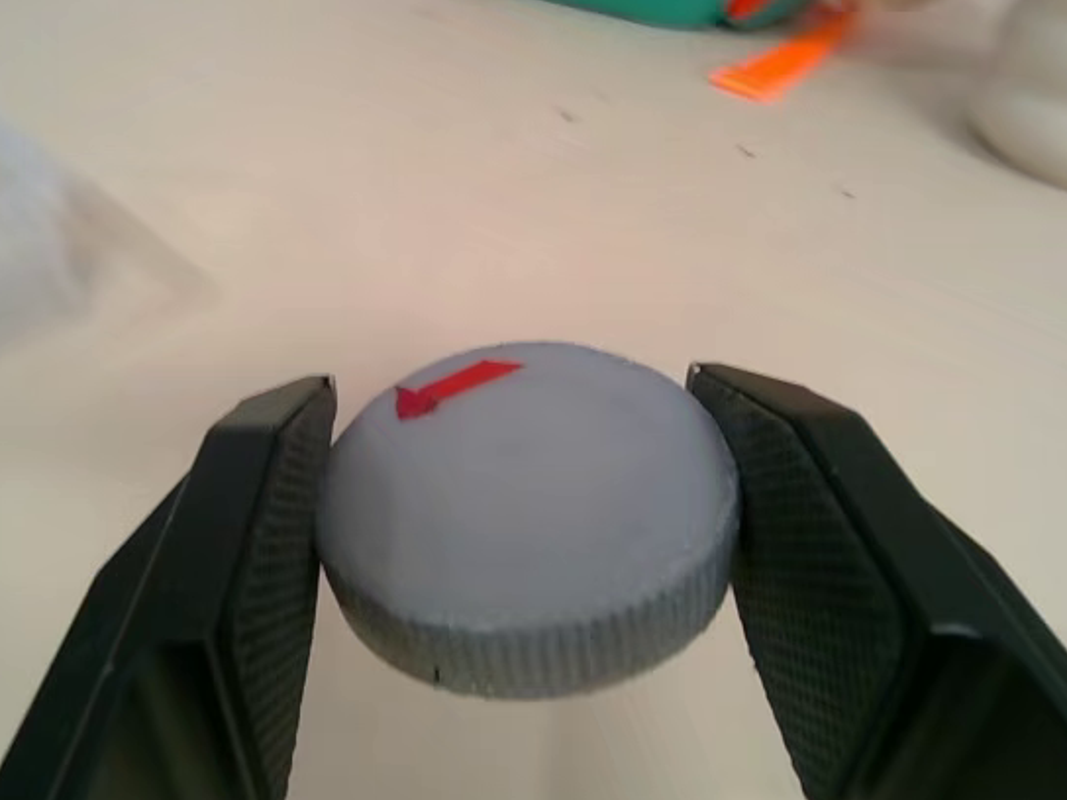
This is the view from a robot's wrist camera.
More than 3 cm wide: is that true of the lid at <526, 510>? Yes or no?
yes
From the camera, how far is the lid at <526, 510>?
8 cm
